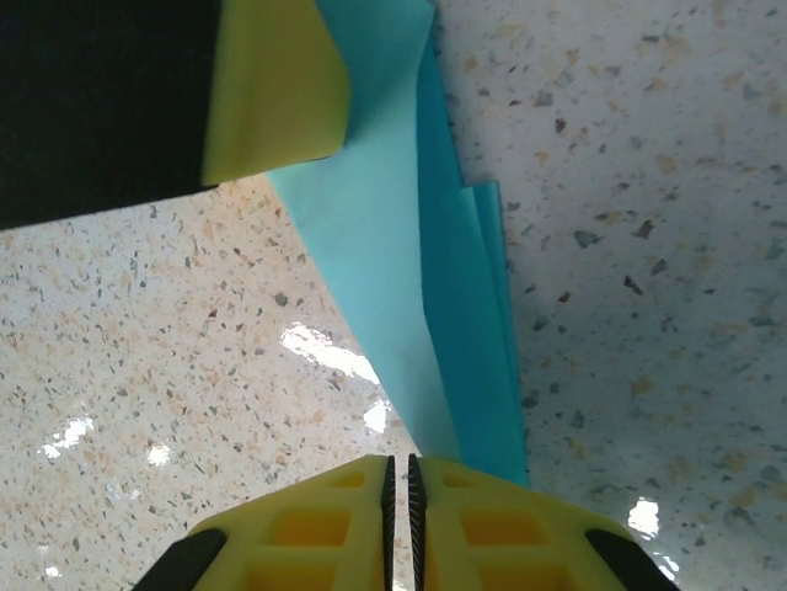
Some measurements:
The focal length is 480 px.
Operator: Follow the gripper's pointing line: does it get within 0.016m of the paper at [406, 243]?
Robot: no
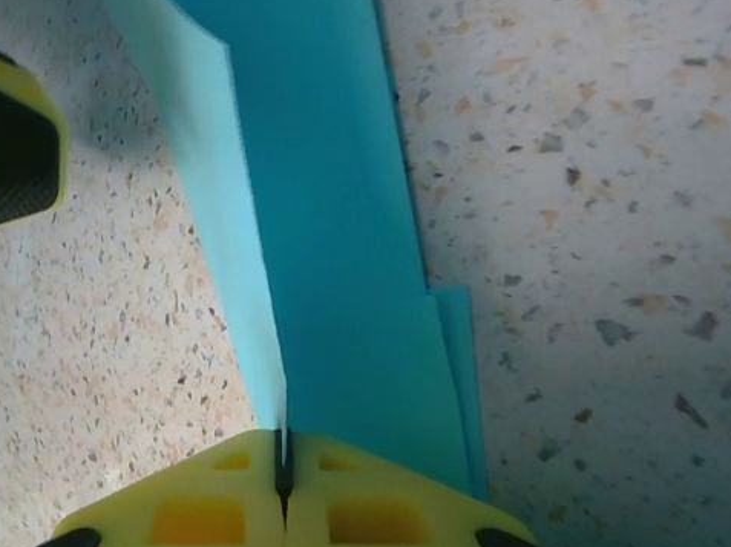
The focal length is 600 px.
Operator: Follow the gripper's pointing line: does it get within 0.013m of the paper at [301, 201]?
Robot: no
